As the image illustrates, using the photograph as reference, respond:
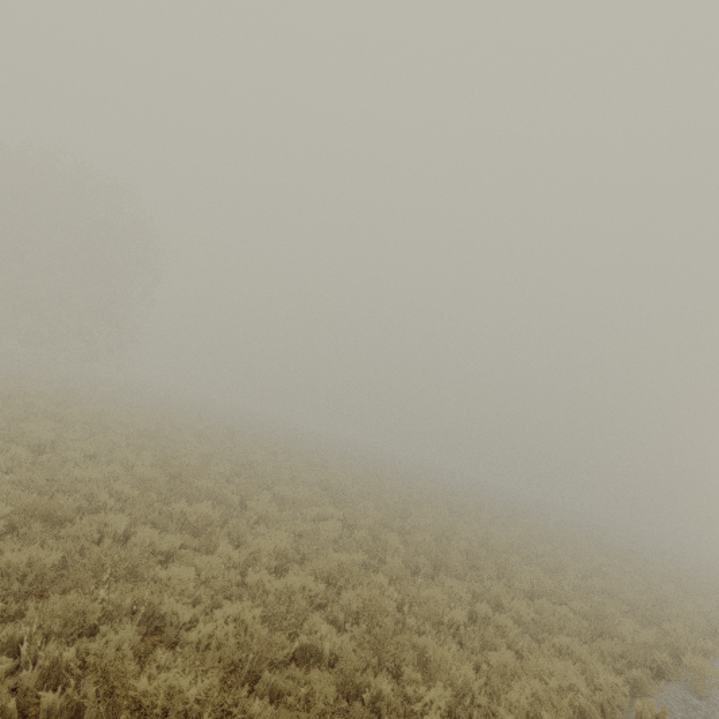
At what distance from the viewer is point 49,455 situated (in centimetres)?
1069

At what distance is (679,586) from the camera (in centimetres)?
1925

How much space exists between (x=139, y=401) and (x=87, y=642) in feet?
86.8

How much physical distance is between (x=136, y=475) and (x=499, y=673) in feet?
29.9

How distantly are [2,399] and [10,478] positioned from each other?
8343 millimetres

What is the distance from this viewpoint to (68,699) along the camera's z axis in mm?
3742

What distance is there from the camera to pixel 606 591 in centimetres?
1371

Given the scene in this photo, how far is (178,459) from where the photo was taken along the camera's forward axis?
14.0m

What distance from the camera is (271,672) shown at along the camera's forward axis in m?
5.25

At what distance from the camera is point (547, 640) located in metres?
8.17

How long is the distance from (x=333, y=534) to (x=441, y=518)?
9.26m

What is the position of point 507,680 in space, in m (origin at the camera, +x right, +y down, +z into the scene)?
(2.09, 4.51, 5.73)

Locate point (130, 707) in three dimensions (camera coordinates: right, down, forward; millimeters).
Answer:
(-1860, 2848, 3429)

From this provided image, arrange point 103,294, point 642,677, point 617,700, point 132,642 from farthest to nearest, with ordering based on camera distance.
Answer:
1. point 103,294
2. point 642,677
3. point 617,700
4. point 132,642

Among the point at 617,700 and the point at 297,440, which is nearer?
the point at 617,700

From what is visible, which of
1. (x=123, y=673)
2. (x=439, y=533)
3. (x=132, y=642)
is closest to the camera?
(x=123, y=673)

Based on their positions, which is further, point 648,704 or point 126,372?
point 126,372

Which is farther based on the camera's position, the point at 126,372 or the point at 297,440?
the point at 126,372
